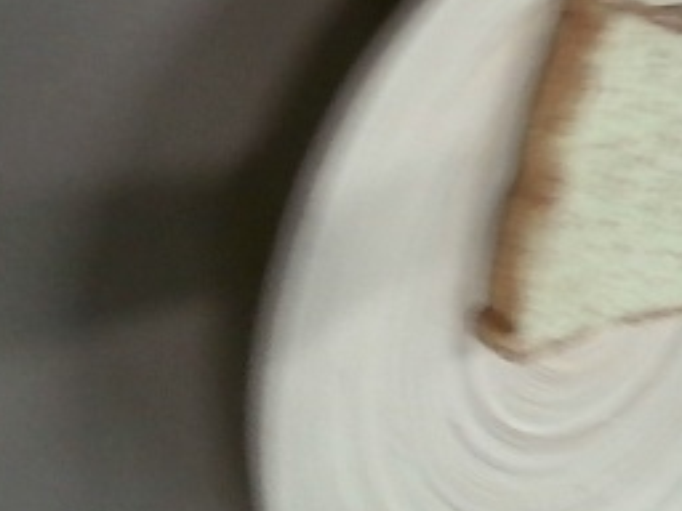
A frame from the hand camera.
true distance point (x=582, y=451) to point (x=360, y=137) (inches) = 7.3
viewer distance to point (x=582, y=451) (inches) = 14.8
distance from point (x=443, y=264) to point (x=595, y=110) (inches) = 2.5
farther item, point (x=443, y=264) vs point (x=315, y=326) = point (x=443, y=264)
